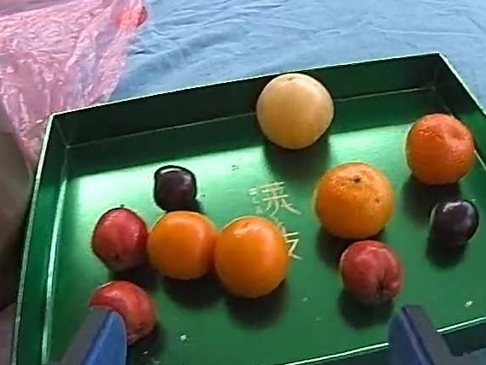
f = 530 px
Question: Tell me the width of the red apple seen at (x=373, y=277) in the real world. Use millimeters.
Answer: 32 millimeters

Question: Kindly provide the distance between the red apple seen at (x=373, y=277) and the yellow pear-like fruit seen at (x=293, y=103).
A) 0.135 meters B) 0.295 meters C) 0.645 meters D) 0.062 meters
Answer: A) 0.135 meters

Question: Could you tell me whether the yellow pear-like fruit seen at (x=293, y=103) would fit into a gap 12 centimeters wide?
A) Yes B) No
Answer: A) Yes

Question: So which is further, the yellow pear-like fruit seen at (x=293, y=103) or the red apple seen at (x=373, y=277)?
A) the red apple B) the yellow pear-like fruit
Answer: B) the yellow pear-like fruit

